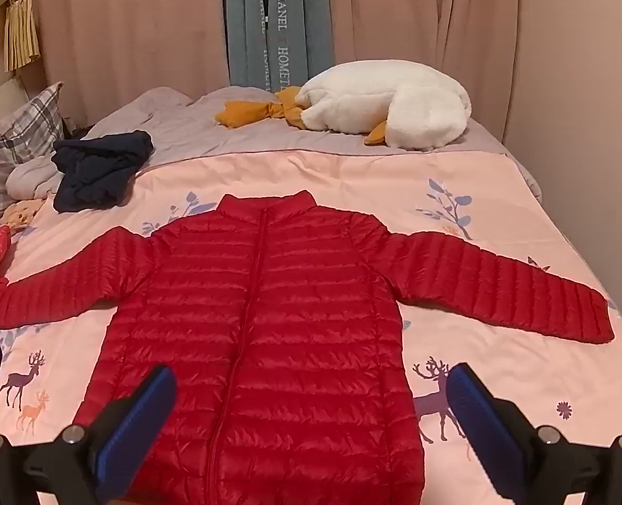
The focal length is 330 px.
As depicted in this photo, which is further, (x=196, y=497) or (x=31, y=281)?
(x=31, y=281)

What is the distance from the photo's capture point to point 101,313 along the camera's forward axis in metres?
0.450

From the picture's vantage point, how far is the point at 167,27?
1.108 m

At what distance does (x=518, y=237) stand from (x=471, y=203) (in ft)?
0.480

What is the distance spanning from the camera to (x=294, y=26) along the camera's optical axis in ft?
3.737

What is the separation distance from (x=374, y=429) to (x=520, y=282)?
339 mm

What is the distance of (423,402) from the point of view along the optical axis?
0.334 metres

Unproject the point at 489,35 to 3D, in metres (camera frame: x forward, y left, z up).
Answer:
(1.058, -0.785, 0.981)

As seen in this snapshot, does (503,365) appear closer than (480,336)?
Yes

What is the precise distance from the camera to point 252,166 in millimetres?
757

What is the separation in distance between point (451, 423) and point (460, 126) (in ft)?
2.422

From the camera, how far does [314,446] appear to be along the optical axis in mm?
273

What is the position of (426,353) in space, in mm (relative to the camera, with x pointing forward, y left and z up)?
(389, -148, -128)

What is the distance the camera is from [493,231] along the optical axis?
0.591 metres

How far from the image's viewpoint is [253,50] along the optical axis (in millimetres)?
1205

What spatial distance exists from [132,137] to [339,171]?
1.831ft

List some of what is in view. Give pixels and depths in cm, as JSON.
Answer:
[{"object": "red jacket", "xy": [268, 349], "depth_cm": 37.5}, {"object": "bed", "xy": [523, 360], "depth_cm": 35.9}, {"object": "plush goose", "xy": [390, 105], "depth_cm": 74.9}]

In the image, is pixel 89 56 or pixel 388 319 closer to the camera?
pixel 388 319
